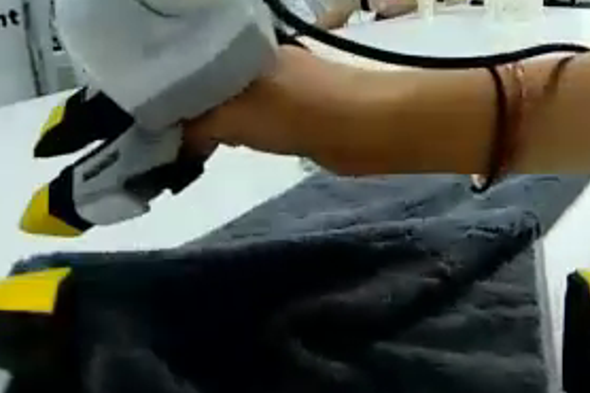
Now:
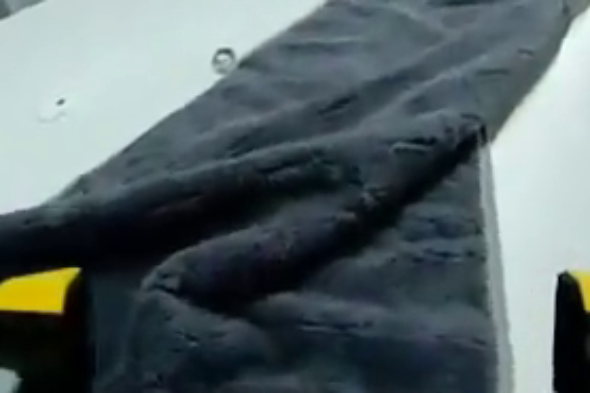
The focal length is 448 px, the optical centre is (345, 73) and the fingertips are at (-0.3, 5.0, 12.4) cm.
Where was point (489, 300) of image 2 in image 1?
[543, 349]
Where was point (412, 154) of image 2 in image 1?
[482, 239]
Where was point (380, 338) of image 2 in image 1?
[460, 375]
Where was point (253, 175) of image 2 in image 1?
[356, 242]
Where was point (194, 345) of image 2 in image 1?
[311, 378]
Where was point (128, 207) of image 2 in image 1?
[250, 259]
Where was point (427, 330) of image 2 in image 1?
[496, 369]
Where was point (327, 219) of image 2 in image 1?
[417, 283]
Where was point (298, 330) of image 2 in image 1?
[394, 369]
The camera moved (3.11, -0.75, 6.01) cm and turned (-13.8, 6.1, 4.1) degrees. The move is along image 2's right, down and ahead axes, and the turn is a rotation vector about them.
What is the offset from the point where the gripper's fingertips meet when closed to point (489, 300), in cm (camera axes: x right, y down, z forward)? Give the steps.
Same point in image 1: (543, 349)
Lens distortion: too large to triangulate
Depth by eye ≈ 17.3 cm
Right of the camera ≈ 6.4 cm
Down from the camera ≈ 10.0 cm
From the fingertips = (right, down, depth) - fingertips = (6.4, 10.0, 17.3) - (-0.3, 5.0, 12.4) = (6.7, 5.0, 4.9) cm
If I closed now, would that point be between the fingertips? no
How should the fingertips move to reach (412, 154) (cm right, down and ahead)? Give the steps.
Same point in image 1: (482, 239)
Lens distortion: too large to triangulate
Depth by eye ≈ 23.4 cm
Right of the camera = (x - centre x) × depth / focal length = (412 - 345) × 23.4 / 448 = 3.5 cm
Down from the camera = (y - centre y) × depth / focal length = (154 - 73) × 23.4 / 448 = 4.2 cm
From the fingertips = (right, down, depth) - fingertips = (3.5, 4.2, 23.4) - (-0.3, 5.0, 12.4) = (3.8, -0.8, 11.0) cm
If I closed now, would that point be between the fingertips? no
